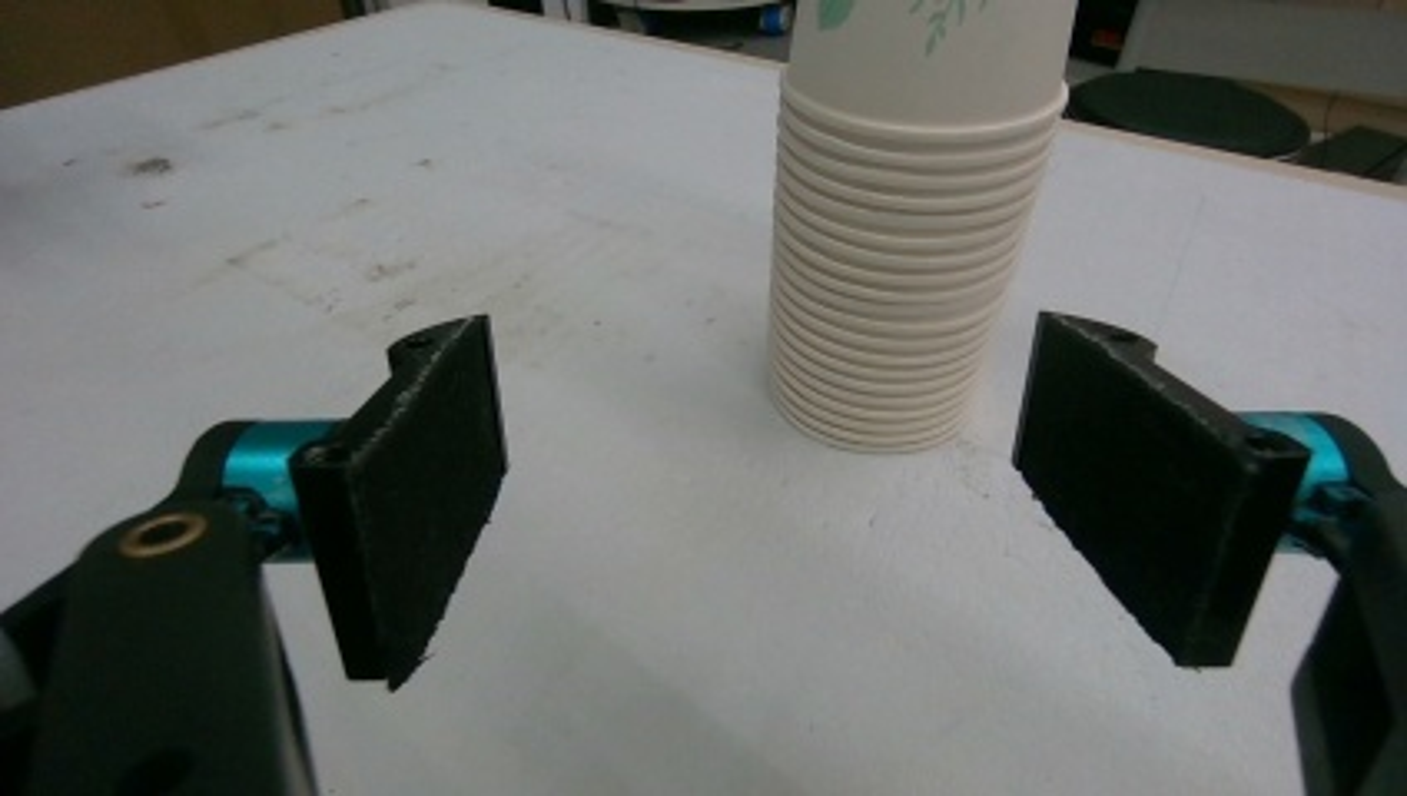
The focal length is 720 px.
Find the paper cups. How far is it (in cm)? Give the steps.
Location: (904, 250)
Endpoints: (773, 217), (1022, 228)
Size in pixels = √((1022 − 773)² + (228 − 217)²) = 249 px
Actual size ≈ 6.6 cm
Distance from the camera = focal length × actual size / size in pixels = 720 × 6.6 / 249 = 19.1 cm
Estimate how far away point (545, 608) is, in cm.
19.0
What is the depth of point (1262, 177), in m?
0.371
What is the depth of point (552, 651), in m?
0.181
